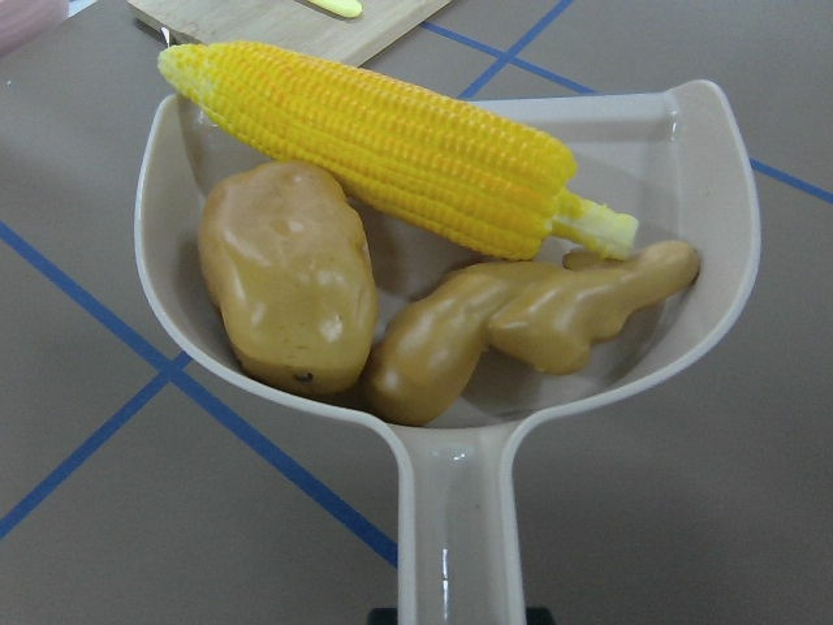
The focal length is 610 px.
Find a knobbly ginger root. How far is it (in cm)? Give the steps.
Pixel: (542, 313)
Edge pixels: (364, 373), (698, 258)
Span in the image = √((698 − 364)² + (373 − 258)²) = 353 px
Actual span ≈ 12.1 cm
Depth = focal length × actual span ÷ span in the image = 610 × 12.1 ÷ 353 = 20.9 cm
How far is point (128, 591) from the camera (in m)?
0.329
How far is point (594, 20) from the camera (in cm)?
59.9
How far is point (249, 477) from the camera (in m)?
0.362
